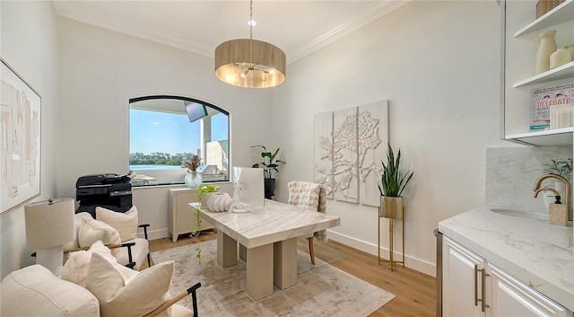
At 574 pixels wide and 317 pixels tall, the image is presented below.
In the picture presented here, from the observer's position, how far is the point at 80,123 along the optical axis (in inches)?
131

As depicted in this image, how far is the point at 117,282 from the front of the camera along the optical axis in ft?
3.46

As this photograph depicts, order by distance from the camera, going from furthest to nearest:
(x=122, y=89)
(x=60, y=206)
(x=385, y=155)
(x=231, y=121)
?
(x=231, y=121) → (x=122, y=89) → (x=385, y=155) → (x=60, y=206)

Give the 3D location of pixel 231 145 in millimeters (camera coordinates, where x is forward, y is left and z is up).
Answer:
(4719, 1102, 251)

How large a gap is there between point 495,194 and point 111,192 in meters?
4.23

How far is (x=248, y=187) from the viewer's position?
2.58 meters

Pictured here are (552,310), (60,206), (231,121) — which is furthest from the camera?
(231,121)

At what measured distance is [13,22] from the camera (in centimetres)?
159

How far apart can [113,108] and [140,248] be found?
7.91ft

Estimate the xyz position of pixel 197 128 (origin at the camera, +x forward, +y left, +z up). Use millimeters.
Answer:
(4637, 1752, 581)

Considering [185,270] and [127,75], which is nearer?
[185,270]

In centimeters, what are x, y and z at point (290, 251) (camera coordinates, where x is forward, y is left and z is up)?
(239, -3, -94)

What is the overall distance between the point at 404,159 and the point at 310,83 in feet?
7.10

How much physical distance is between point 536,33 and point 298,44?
3.31 m

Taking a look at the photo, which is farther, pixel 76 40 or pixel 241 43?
pixel 76 40

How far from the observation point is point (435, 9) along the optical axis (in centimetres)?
264

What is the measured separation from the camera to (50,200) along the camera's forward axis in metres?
1.48

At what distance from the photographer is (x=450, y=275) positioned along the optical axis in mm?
1458

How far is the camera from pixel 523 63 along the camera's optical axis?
1.59m

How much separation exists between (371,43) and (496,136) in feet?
6.29

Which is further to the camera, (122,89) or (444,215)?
(122,89)

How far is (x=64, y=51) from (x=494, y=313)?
5.04 metres

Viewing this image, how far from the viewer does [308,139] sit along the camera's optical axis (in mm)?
4270
